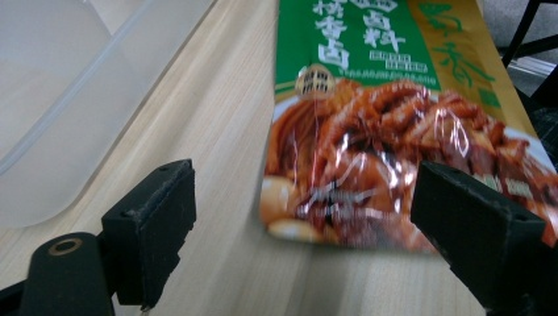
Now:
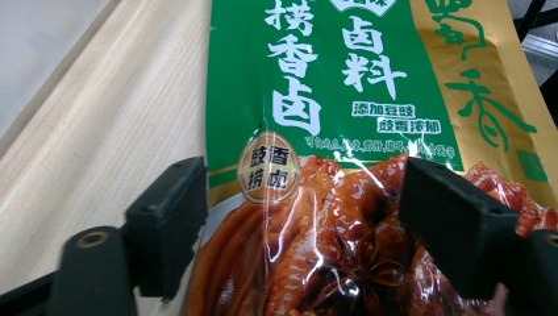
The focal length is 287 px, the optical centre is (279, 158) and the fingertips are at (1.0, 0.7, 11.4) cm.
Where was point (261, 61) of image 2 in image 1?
[310, 29]
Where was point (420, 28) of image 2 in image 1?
[416, 18]
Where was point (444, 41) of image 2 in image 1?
[432, 26]
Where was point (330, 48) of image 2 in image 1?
[355, 24]
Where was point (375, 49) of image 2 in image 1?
[385, 26]
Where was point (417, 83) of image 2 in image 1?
[413, 46]
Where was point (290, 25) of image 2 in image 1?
[328, 12]
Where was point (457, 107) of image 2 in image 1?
[438, 60]
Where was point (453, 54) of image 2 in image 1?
[438, 33]
